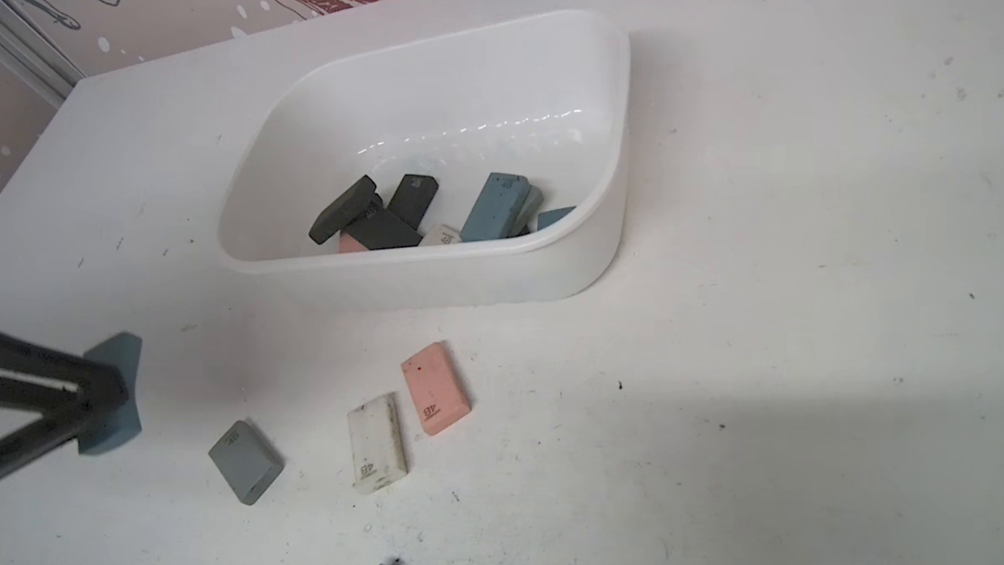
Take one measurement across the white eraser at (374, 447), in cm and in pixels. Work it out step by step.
True size ≈ 4.5 cm
Edge pixels: (366, 403), (382, 486)
Size in pixels = √((382 - 366)² + (486 - 403)²) = 85 px
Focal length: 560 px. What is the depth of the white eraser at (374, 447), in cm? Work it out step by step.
Depth = focal length × true size / size in pixels = 560 × 4.5 / 85 = 29.6 cm
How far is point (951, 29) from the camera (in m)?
0.32
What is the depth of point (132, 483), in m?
0.35
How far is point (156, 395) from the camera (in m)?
0.38
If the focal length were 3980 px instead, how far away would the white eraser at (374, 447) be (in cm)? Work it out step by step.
Depth = focal length × true size / size in pixels = 3980 × 4.5 / 85 = 210.7 cm
